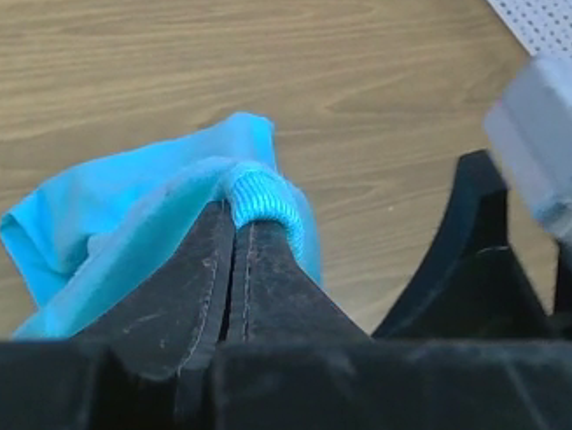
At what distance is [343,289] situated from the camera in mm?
486

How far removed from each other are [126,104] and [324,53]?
17.6 cm

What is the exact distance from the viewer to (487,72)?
2.036 ft

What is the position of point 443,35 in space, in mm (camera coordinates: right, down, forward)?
(145, -166, 621)

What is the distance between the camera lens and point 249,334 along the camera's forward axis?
80 mm

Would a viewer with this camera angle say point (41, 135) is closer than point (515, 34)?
Yes

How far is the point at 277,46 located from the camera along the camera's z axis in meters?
0.552

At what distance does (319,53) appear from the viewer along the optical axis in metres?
0.564

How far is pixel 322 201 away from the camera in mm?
508

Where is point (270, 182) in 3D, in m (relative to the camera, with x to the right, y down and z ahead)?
(-0.003, -0.007, 0.141)

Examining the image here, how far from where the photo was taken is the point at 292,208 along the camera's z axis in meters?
0.136

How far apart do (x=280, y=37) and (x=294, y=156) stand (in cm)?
11.1

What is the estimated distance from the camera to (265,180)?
0.463 feet

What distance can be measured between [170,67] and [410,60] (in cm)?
21.6

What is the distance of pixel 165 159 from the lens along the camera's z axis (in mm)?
437

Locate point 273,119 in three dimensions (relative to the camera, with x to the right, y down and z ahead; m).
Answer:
(-0.010, -0.074, 0.523)

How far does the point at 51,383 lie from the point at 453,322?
233 millimetres

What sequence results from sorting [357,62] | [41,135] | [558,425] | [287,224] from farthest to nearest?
[357,62] → [41,135] → [287,224] → [558,425]

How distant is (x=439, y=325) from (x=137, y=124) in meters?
0.298

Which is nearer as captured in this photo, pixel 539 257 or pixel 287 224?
pixel 287 224

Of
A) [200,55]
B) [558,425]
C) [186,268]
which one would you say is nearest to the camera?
[558,425]

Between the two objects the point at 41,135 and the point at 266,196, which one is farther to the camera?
the point at 41,135

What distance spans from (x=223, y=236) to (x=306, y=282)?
0.026 m
